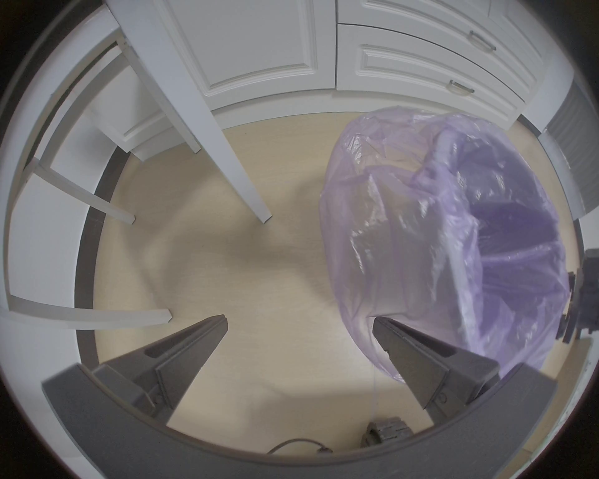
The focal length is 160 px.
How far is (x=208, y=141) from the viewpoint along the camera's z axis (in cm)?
13.5

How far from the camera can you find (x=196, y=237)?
349 millimetres

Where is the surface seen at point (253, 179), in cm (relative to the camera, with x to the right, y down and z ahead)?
(-11.2, -15.0, 37.6)

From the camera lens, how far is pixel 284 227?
33.2 centimetres

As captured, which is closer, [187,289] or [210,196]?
[187,289]

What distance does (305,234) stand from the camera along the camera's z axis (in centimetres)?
32.3

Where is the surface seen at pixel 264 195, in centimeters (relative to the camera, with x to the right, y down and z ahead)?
(-8.0, -10.3, 35.9)

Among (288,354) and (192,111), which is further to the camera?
(288,354)

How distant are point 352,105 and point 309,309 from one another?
566 mm

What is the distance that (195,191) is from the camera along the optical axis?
0.389 meters

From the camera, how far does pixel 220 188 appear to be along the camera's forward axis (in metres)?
0.381

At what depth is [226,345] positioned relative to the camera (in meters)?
0.273

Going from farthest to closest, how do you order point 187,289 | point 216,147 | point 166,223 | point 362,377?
point 166,223
point 187,289
point 362,377
point 216,147

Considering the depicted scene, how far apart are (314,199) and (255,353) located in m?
0.336

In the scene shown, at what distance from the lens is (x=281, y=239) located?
32.5 centimetres

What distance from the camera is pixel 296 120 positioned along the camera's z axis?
423 mm

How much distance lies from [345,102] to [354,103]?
28 millimetres

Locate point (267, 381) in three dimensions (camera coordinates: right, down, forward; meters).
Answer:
(-0.061, 0.273, 0.247)

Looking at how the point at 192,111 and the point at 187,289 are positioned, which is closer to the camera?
the point at 192,111

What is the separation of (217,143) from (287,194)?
217mm

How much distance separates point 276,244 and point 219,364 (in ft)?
0.931

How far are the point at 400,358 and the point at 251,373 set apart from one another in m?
0.315

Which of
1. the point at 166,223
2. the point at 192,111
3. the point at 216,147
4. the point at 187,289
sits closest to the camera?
the point at 192,111
